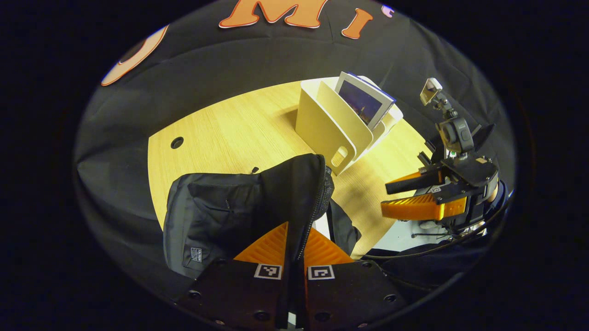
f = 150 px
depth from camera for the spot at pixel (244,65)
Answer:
39.6 centimetres.
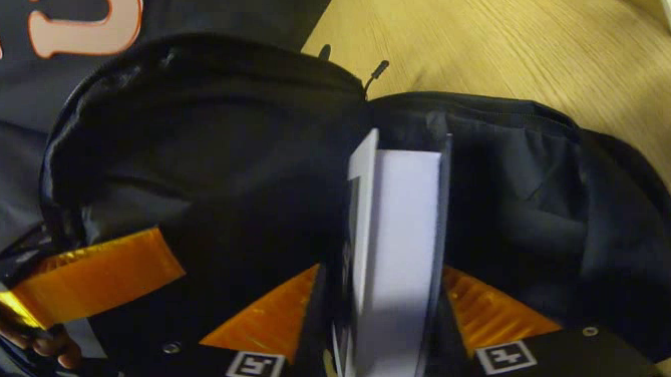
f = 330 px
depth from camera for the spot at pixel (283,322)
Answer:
10.7 centimetres.
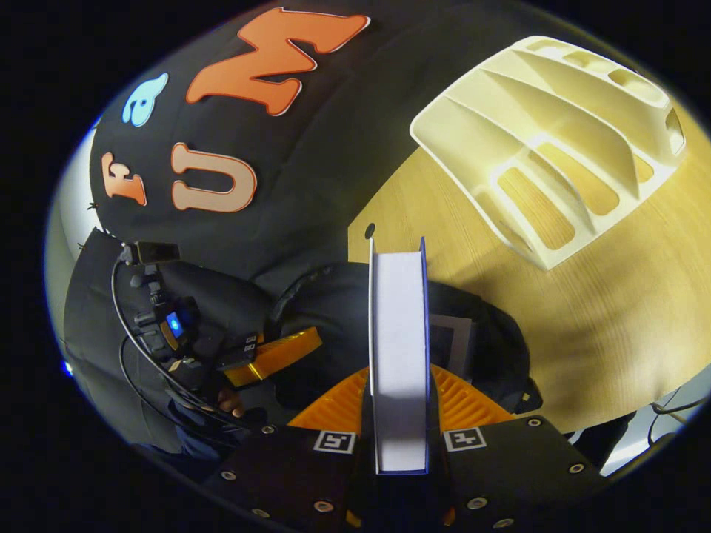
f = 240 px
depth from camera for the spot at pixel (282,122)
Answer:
45.4 centimetres.
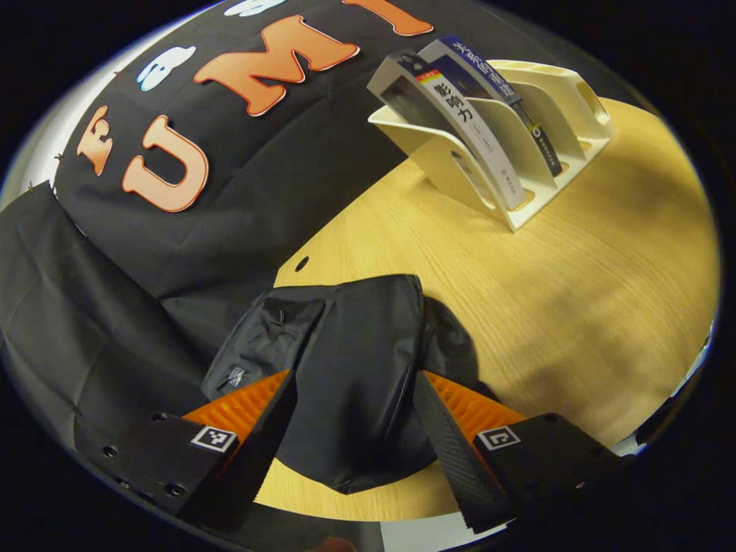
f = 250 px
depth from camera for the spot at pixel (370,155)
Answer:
62.7 centimetres.
